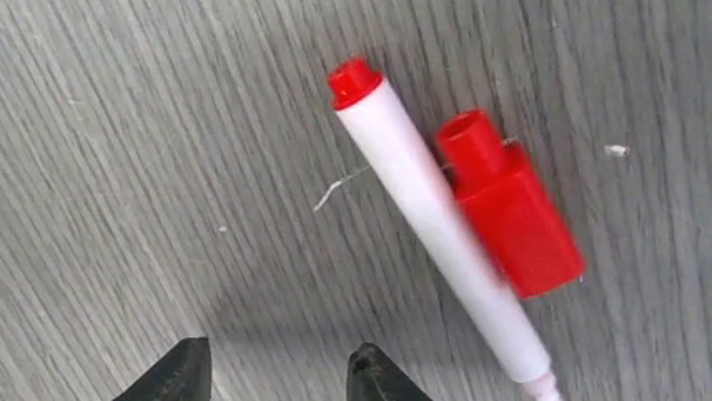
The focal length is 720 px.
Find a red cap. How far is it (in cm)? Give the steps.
Position in the image: (504, 200)
Endpoints: (458, 117), (553, 289)
Size in pixels = √((553 − 458)² + (289 − 117)²) = 196 px
Actual size ≈ 3.4 cm
Depth = focal length × actual size / size in pixels = 720 × 3.4 / 196 = 12.5 cm
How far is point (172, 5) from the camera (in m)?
0.121
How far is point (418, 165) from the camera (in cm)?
12.0
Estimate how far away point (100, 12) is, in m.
0.123
